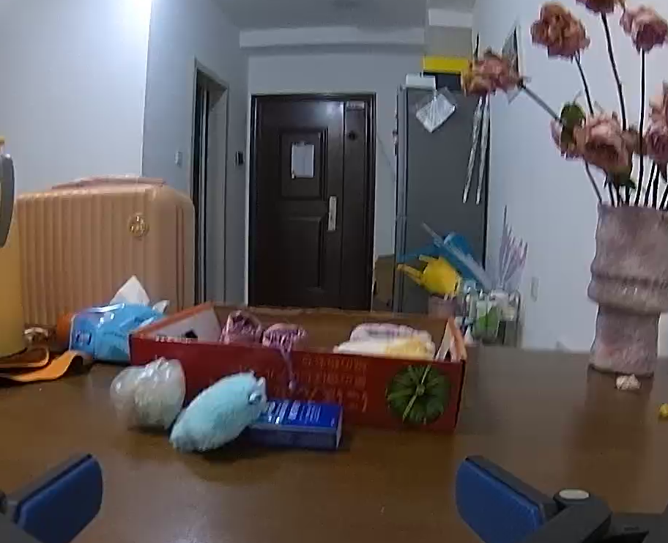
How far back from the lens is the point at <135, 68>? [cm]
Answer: About 283.6 cm.
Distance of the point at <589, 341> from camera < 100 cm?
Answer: No.
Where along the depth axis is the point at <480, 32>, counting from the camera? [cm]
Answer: About 321.0 cm.
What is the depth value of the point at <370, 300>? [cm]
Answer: About 500.1 cm.
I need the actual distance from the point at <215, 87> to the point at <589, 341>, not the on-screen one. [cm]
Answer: About 363.7 cm.
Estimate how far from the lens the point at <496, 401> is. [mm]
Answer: About 565 mm.
